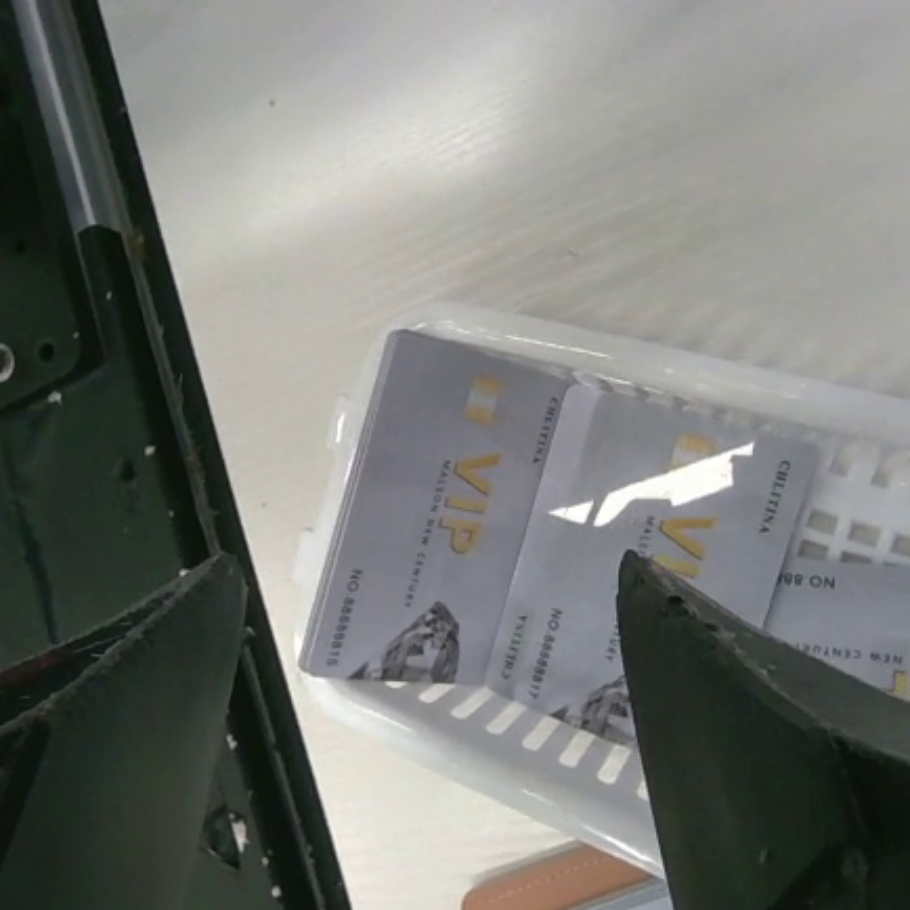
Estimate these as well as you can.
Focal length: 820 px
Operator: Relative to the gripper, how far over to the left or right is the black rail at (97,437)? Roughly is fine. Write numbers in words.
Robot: Twelve centimetres to the left
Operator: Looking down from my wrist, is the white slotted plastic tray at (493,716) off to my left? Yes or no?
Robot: No
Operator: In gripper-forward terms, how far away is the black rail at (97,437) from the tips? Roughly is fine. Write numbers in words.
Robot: Eleven centimetres
